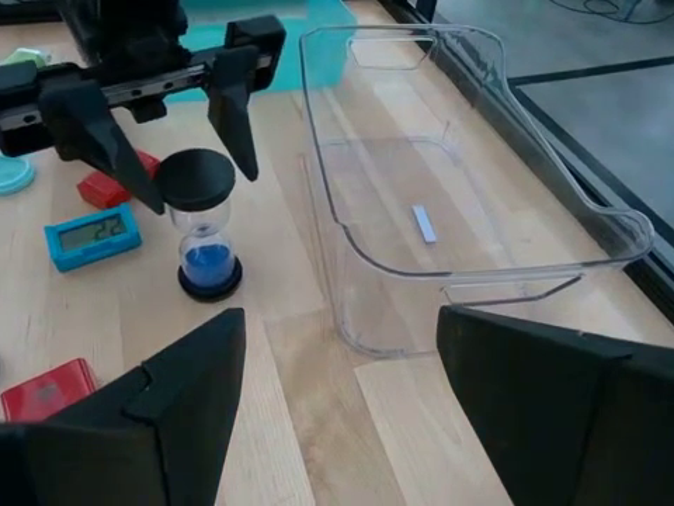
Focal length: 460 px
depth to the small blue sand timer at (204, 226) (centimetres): 26.6
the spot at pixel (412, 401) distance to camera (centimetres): 29.1
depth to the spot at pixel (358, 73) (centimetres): 53.0
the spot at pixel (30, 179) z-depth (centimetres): 36.6
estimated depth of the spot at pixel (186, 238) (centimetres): 28.4
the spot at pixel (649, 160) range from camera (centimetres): 194.3
